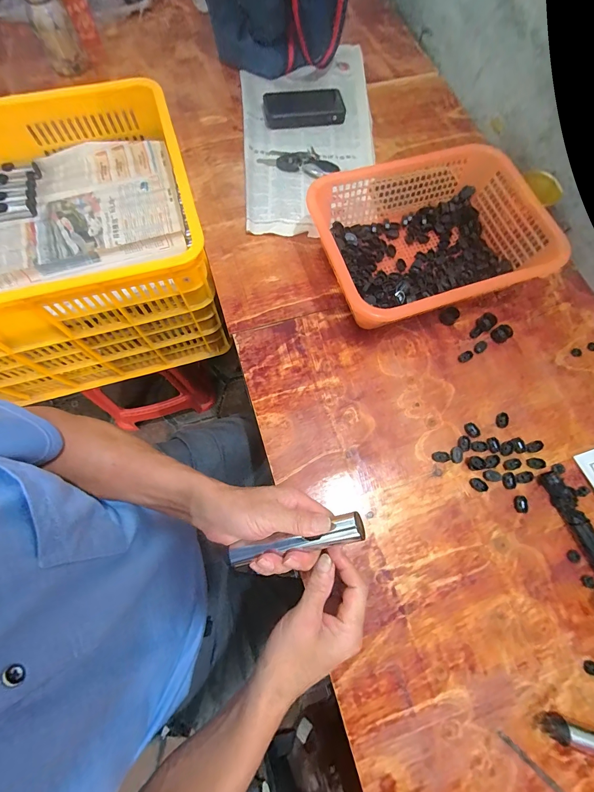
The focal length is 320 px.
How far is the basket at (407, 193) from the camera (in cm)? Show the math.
Edge pixels: (327, 260), (537, 198)
True size ≈ 34.8 cm
Size in pixels = √((537 - 327)² + (260 - 198)²) = 219 px
Distance from the camera = focal length × true size / size in pixels = 320 × 34.8 / 219 = 50.8 cm
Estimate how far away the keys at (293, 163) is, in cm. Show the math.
Edge pixels: (262, 153), (340, 170)
True size ≈ 15.3 cm
Size in pixels = √((340 - 262)² + (170 - 153)²) = 80 px
Distance from the camera = focal length × true size / size in pixels = 320 × 15.3 / 80 = 61.2 cm
